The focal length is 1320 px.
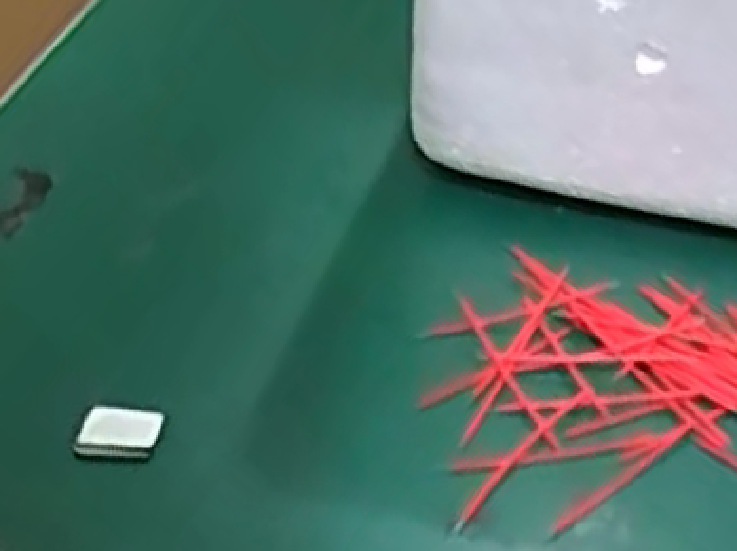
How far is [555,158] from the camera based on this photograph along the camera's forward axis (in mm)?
328

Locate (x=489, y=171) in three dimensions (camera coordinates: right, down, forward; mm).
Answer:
(31, -27, 339)

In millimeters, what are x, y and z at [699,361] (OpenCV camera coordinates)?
(76, 20, 296)

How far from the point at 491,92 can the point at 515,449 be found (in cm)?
9.2

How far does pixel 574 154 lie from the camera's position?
0.325 meters

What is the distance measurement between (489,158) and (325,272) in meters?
0.051

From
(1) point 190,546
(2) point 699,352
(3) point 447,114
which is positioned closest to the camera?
(1) point 190,546

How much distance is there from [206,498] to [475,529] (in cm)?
5.4

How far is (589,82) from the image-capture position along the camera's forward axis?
31.1cm

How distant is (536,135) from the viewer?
1.062 ft

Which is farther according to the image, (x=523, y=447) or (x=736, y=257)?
(x=736, y=257)

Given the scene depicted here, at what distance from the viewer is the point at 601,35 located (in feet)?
1.000

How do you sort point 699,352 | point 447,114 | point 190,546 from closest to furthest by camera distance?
1. point 190,546
2. point 699,352
3. point 447,114

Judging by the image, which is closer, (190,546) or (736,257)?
(190,546)

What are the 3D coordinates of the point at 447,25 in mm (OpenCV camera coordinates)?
(19, -60, 313)

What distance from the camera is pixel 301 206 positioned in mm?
349

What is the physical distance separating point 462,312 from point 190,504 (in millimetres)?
77

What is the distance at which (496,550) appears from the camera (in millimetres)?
258

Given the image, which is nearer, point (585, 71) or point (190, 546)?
point (190, 546)

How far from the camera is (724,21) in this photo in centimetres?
29.5

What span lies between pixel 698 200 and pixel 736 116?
0.026 meters

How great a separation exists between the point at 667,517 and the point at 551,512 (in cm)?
2.4

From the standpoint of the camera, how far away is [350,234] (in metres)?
0.338
